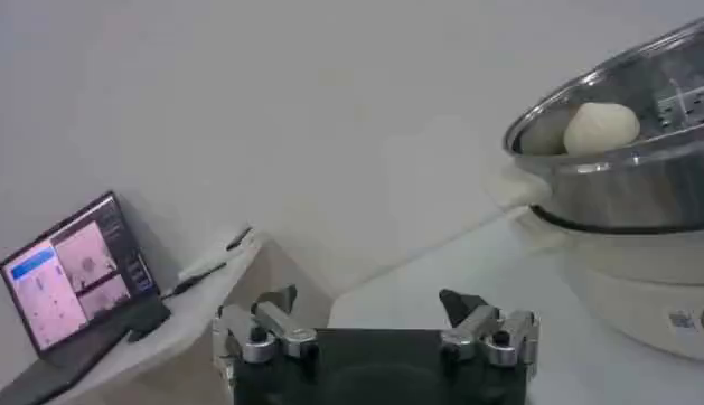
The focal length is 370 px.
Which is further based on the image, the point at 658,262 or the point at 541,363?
the point at 541,363

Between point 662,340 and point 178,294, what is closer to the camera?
point 662,340

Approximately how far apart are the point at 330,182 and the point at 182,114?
33.8 centimetres

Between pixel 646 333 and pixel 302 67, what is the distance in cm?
63.8

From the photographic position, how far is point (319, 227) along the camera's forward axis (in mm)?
797

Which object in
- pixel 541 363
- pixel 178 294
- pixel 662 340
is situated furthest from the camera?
pixel 178 294

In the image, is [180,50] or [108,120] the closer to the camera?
[180,50]

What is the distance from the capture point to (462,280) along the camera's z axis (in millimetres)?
624

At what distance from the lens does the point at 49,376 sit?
0.642 meters

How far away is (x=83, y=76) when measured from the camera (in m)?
0.770

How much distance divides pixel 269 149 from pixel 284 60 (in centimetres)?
17.6

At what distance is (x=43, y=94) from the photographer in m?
0.794

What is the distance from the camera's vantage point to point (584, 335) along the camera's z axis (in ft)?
1.334

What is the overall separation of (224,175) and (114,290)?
1.157 feet

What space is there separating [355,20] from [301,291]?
1.889 feet

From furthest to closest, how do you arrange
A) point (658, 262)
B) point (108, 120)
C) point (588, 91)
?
point (108, 120)
point (588, 91)
point (658, 262)

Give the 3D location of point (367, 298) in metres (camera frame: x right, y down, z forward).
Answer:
(0.032, 0.195, 0.752)

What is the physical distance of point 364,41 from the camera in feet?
2.197

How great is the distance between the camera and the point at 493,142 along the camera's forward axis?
697 millimetres

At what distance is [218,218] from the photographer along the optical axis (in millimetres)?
823

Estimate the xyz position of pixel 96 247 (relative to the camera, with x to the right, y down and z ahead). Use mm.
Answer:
(-561, 100, 805)

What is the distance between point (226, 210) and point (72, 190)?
1.245 ft

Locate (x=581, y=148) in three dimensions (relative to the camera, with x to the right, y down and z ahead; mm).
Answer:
(260, -61, 417)
